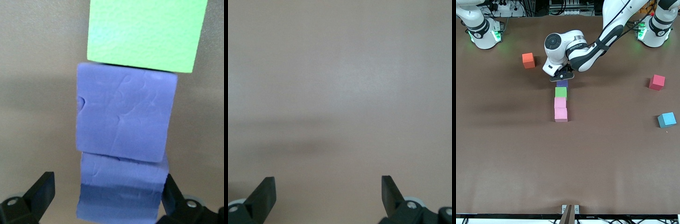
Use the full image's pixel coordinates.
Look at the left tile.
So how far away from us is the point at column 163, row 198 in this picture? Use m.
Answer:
about 0.141 m
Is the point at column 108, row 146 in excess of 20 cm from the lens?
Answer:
no
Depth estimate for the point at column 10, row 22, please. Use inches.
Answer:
about 6.4 in
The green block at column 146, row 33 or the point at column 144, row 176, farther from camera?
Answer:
the point at column 144, row 176
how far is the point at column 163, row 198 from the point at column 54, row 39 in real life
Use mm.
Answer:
about 162 mm
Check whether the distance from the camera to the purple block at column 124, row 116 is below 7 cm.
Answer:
no
